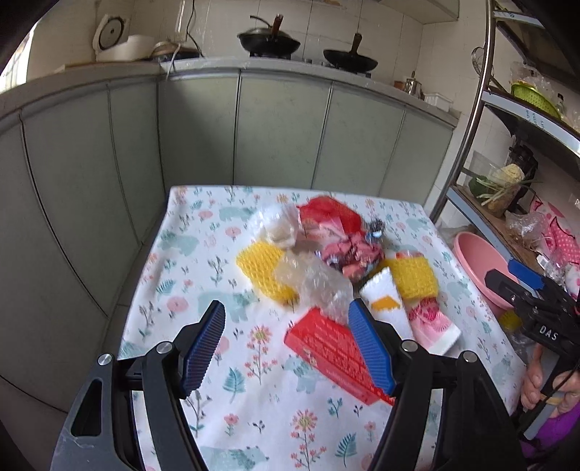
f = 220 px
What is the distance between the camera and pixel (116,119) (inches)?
18.3 inches, roughly.
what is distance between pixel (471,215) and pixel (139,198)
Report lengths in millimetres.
I'd say 1223 millimetres.
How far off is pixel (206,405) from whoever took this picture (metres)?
Its depth is about 0.140 metres.
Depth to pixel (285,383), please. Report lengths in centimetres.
Roughly 16.9 centimetres.
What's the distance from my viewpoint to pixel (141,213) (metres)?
Roughly 0.794 metres.
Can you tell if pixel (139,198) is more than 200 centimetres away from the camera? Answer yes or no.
no
